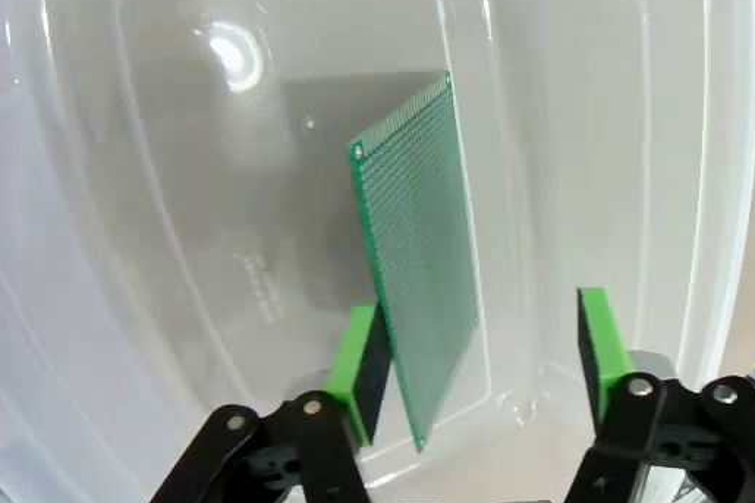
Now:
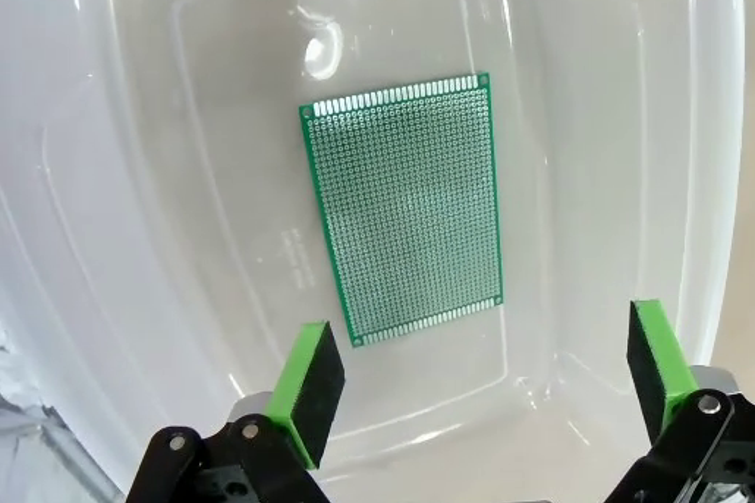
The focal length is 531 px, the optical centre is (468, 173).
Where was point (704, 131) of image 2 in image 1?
[717, 119]
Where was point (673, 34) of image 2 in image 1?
[681, 17]
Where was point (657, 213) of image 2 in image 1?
[660, 210]
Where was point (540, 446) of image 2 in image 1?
[524, 461]
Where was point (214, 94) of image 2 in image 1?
[160, 101]
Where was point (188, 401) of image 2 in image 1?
[150, 453]
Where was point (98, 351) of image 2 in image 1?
[46, 406]
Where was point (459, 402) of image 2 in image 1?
[441, 426]
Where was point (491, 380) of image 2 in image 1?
[474, 399]
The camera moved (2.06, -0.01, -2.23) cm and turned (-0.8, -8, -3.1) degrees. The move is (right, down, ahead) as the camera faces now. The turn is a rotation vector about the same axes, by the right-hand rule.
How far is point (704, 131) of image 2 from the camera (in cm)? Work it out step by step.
Match in image 1: (717, 119)
Lens distortion: too large to triangulate
Depth ≈ 15.8 cm
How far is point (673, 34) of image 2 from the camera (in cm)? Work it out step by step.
Match in image 1: (681, 17)
Lens distortion: too large to triangulate
Depth ≈ 15.7 cm
